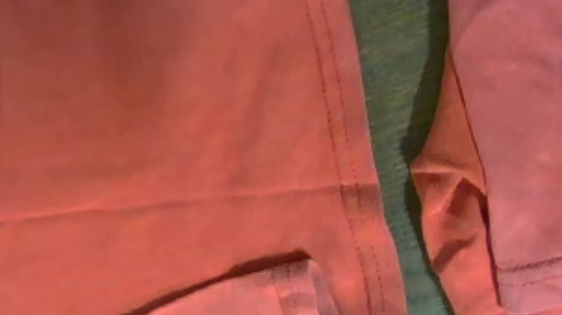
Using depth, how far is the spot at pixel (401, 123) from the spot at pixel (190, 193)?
Roughly 8.8cm in a straight line.
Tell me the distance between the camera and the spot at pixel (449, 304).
Roughly 23.7cm.
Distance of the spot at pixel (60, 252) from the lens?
Around 25.3cm.
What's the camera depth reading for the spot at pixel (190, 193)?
Its depth is about 24.5cm.
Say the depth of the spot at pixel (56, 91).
25.0cm, roughly.
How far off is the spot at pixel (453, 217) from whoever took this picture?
That's 23.0cm.
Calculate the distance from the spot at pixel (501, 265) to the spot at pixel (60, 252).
Just about 17.8cm.
